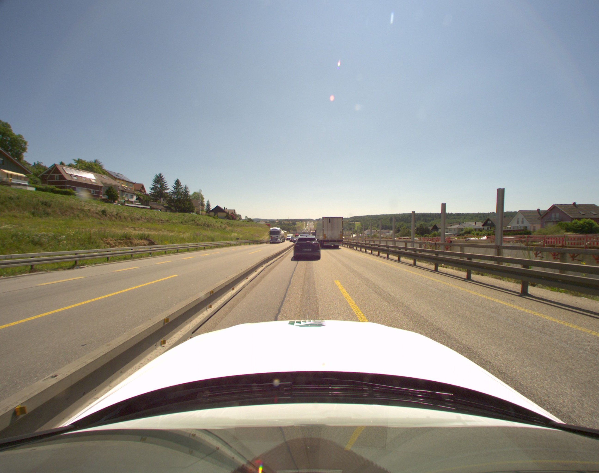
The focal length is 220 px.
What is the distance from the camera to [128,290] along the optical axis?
671 centimetres

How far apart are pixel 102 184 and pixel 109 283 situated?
89.4 meters

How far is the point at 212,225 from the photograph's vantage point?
79.9 meters

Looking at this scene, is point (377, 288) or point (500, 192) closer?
point (377, 288)

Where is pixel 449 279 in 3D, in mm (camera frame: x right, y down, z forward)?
(5040, 1516, 7736)

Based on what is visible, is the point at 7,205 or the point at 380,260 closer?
the point at 380,260

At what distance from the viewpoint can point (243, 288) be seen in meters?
6.71

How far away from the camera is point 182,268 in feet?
37.9

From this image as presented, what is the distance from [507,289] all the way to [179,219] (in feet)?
263

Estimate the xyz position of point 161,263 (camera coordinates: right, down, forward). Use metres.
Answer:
(-8.88, 1.76, 13.97)

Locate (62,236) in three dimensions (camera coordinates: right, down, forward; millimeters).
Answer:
(-17599, 108, 16371)

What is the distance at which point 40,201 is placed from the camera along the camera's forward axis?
34239 mm

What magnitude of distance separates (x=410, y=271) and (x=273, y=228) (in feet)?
146

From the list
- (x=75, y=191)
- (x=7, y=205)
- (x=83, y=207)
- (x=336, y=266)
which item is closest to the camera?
(x=336, y=266)

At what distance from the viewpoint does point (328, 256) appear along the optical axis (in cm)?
1750

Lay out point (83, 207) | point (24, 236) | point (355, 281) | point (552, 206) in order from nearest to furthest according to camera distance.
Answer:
point (355, 281) < point (24, 236) < point (83, 207) < point (552, 206)

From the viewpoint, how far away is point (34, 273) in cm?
1026

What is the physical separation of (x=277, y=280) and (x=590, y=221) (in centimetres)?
9404

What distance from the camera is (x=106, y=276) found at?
31.2 feet

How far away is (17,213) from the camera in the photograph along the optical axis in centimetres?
2998

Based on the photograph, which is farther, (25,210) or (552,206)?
(552,206)

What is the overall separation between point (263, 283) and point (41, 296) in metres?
5.92

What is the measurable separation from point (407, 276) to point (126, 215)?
208 ft
